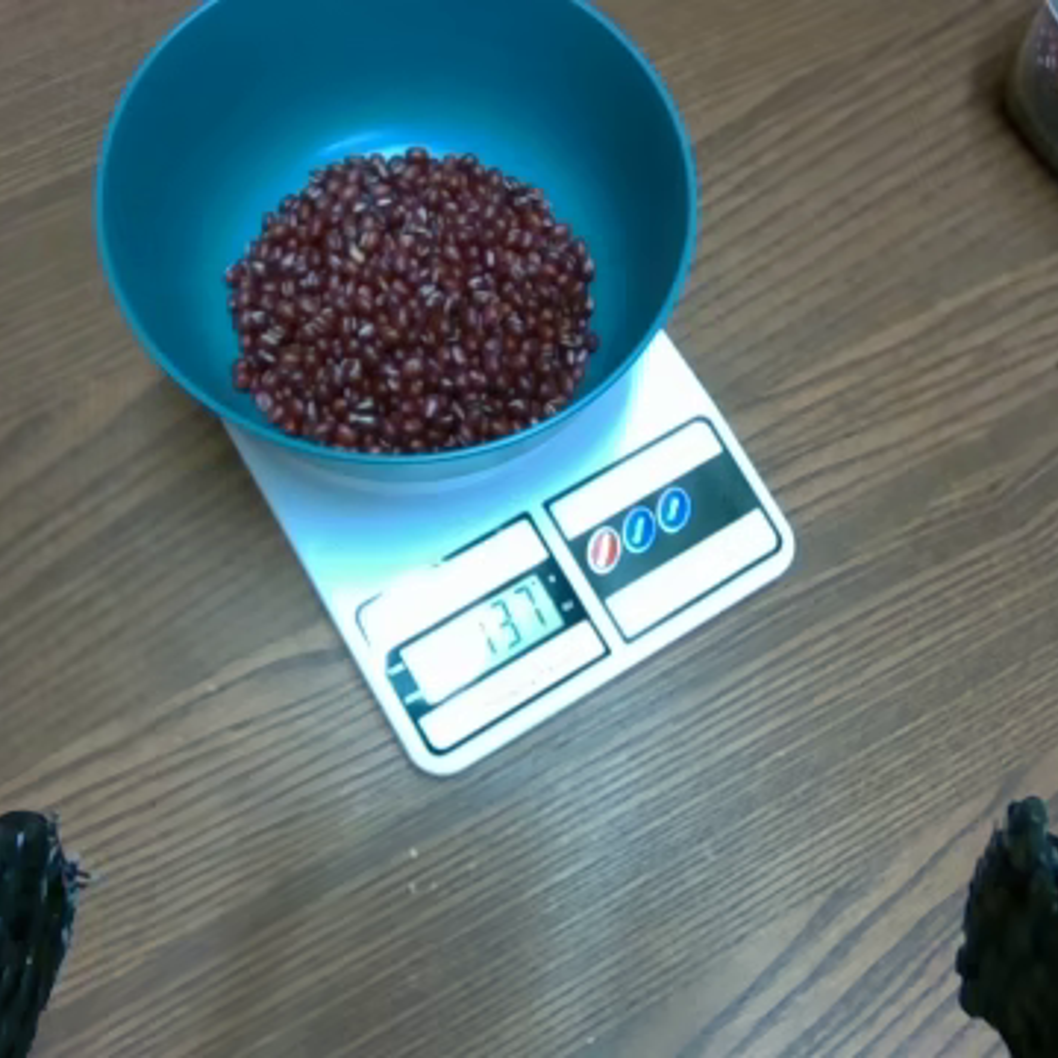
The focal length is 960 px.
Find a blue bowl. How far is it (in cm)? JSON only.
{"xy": [286, 86], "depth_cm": 31.4}
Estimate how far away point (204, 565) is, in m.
0.335
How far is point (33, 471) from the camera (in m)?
0.341
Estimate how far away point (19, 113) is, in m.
0.385
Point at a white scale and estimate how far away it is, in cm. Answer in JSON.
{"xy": [509, 577], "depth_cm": 32.1}
